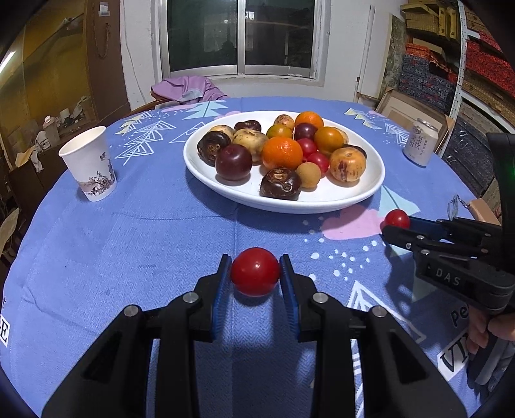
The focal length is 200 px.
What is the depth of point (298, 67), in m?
1.15
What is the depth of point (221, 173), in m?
0.20
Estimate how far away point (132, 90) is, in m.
0.97
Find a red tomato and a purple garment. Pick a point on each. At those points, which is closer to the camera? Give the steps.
Red tomato: at (254, 272), depth ≈ 10.6 cm
Purple garment: at (190, 89), depth ≈ 85.4 cm
Comparison: 10.6 < 85.4
Closer: red tomato
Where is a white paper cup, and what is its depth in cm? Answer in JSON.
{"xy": [100, 182], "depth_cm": 19.4}
